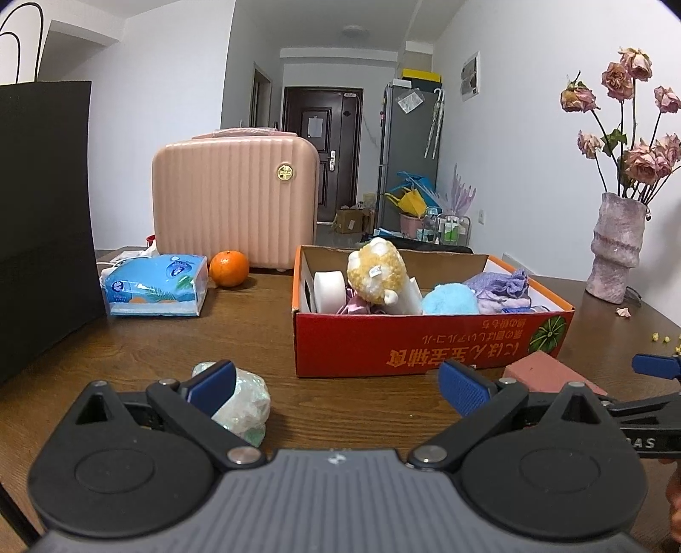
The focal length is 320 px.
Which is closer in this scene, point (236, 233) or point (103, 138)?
point (236, 233)

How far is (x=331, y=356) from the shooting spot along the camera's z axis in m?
0.286

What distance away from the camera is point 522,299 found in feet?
1.258

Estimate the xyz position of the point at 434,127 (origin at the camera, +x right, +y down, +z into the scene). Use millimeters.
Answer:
(924, -1520, 2714)

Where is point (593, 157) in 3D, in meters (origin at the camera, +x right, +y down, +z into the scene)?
(0.585, -0.292, 0.511)

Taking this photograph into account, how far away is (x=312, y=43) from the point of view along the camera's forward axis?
11.296 ft

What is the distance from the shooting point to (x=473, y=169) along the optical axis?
6.443 ft

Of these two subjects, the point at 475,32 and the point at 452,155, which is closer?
the point at 475,32

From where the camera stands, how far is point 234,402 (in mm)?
191

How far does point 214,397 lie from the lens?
0.112m

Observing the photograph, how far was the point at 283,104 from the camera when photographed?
422.7 cm

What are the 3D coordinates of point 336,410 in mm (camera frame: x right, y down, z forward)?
(-2, 107, 257)

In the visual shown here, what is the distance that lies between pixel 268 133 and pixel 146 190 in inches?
107.35

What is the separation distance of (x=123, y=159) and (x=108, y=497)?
3.425 meters

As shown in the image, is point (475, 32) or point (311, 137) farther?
point (311, 137)

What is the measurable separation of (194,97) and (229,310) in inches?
107.96

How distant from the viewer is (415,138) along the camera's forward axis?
2769 millimetres

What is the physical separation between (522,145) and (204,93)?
2.504 m

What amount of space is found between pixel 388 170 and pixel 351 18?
6.312 feet

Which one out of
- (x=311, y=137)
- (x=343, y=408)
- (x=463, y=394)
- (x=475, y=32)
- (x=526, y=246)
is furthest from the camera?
(x=311, y=137)

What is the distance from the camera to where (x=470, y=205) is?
2.023 metres

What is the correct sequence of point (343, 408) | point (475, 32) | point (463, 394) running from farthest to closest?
1. point (475, 32)
2. point (343, 408)
3. point (463, 394)

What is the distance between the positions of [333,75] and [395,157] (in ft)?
7.477
